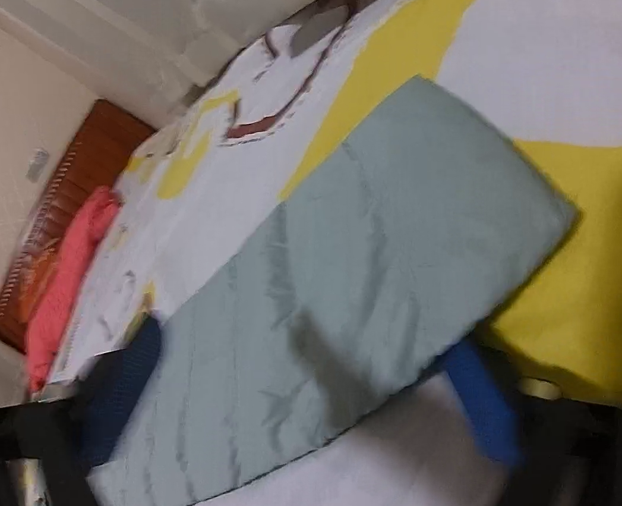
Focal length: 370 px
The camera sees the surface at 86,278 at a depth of 44.5 in.
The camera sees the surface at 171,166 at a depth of 27.1 in.
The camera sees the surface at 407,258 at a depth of 5.0 in.
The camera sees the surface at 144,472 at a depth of 8.1 in.
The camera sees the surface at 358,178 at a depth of 6.4 in.
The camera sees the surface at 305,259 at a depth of 6.7 in.
